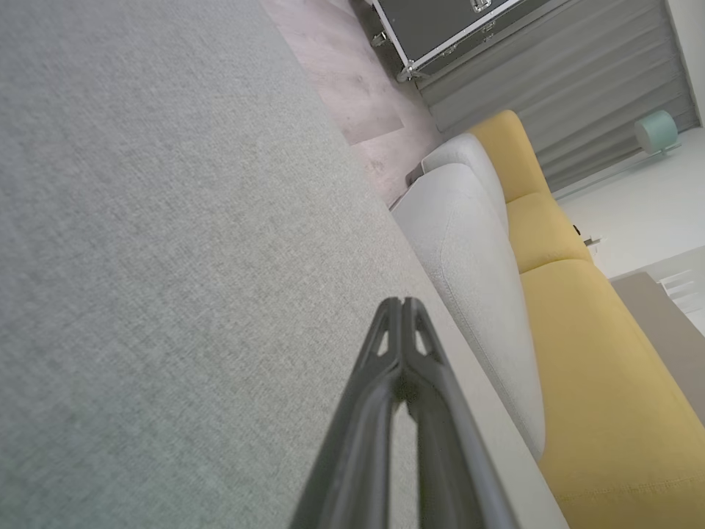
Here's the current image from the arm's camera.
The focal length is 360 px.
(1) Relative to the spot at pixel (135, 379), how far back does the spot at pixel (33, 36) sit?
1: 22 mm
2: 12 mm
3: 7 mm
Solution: 1
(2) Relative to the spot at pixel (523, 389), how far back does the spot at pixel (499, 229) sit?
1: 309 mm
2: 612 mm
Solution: 2
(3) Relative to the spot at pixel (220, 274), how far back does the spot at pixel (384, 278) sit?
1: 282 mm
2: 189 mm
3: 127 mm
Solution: 3
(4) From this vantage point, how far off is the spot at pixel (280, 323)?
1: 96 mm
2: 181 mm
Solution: 2
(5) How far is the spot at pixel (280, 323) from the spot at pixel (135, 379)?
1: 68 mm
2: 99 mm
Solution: 1
